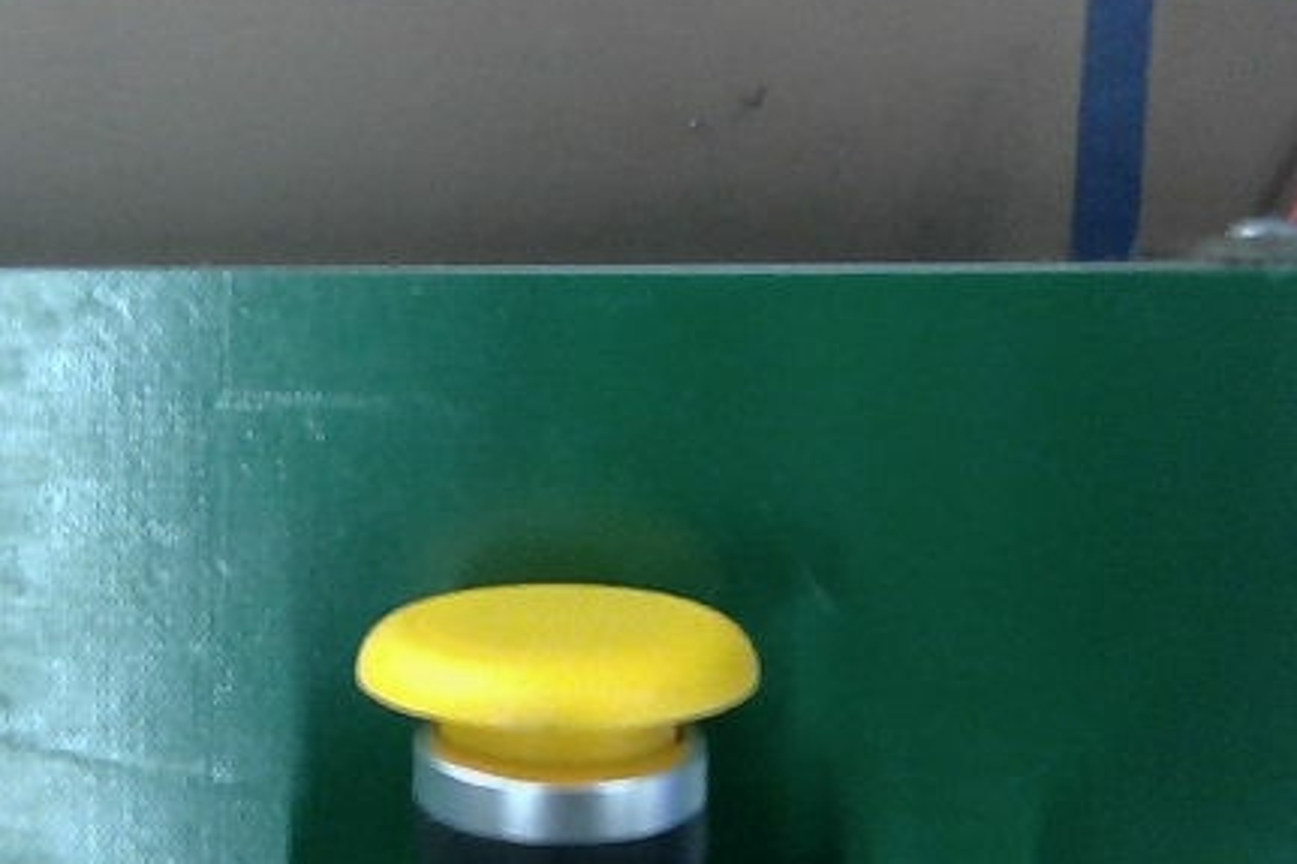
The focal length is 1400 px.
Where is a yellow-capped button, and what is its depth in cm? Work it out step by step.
Position in the image: (549, 681)
Edge pixels: (359, 680), (756, 680)
Apparent span = 756 - 359 = 397 px
Physical span: about 4.3 cm
Distance from the camera = focal length * physical span / apparent span = 1400 * 4.3 / 397 = 15.2 cm
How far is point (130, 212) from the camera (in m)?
0.232
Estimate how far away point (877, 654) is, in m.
0.159
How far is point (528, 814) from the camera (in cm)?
13.9
